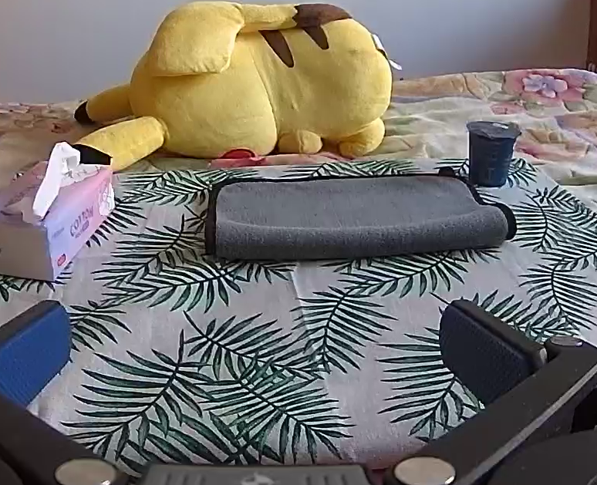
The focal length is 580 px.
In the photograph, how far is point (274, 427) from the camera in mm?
318

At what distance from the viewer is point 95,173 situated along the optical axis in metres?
0.543

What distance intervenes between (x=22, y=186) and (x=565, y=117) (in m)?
0.914

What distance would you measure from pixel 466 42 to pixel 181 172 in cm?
143.5

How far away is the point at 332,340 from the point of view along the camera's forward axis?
1.334 feet

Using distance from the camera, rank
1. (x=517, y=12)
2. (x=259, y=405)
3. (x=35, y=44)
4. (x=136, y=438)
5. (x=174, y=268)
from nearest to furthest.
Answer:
(x=136, y=438)
(x=259, y=405)
(x=174, y=268)
(x=35, y=44)
(x=517, y=12)

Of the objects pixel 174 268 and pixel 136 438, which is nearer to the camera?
pixel 136 438

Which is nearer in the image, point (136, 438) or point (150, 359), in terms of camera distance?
point (136, 438)

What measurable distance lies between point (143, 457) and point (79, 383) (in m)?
0.081

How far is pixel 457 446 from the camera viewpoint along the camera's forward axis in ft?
0.229

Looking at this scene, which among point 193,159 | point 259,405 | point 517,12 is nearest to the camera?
point 259,405

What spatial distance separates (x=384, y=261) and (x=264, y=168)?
25.9 cm

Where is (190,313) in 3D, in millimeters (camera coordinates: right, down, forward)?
(-82, 55, 433)

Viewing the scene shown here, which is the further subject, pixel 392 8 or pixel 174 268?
pixel 392 8

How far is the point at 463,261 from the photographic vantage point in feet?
1.655

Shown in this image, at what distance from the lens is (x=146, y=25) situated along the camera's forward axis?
1.653m

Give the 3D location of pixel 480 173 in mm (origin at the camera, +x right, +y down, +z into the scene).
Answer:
(219, -79, 662)

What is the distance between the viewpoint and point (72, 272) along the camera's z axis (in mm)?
479

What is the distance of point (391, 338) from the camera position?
409mm

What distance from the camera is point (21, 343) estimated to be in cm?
11.0

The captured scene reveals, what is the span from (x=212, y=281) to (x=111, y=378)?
0.448 feet

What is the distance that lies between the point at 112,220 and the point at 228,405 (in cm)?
30.5

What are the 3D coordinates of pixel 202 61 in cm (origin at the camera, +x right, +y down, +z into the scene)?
(-12.5, -23.6, 71.8)
